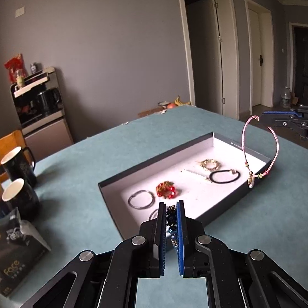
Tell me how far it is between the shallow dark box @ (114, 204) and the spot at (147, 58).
Roughly 1.499 m.

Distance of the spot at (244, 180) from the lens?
Roughly 0.295 m.

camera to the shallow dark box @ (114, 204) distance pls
Roughly 0.306 m.

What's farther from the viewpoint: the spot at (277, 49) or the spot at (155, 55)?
The spot at (277, 49).

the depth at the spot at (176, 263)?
Roughly 0.192 m.

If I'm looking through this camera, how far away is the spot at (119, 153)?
Roughly 0.477 m.

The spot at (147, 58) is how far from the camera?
Roughly 1.430 m.

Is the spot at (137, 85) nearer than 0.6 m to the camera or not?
No.

